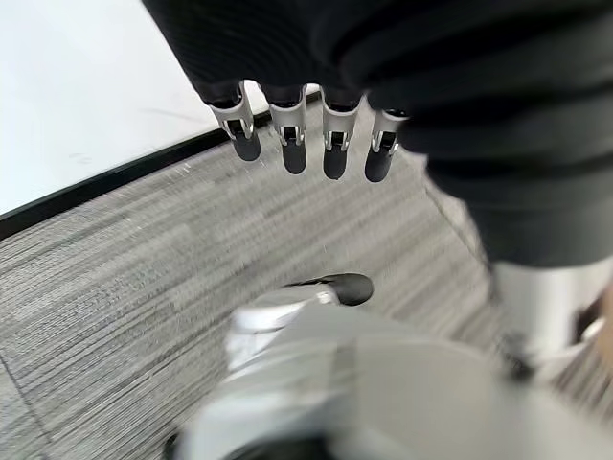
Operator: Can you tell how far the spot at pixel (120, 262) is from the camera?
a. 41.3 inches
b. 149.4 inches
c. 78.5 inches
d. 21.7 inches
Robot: d. 21.7 inches
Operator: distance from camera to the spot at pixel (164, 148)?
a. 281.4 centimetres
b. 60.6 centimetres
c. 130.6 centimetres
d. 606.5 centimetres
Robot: b. 60.6 centimetres
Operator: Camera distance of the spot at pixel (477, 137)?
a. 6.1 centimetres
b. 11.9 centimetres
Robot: a. 6.1 centimetres
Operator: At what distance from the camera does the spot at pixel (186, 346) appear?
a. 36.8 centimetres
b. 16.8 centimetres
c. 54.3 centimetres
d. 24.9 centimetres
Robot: c. 54.3 centimetres
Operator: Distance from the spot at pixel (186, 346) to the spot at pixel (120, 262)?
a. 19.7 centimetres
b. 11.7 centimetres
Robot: a. 19.7 centimetres
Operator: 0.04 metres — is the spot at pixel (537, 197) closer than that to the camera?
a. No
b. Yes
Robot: a. No
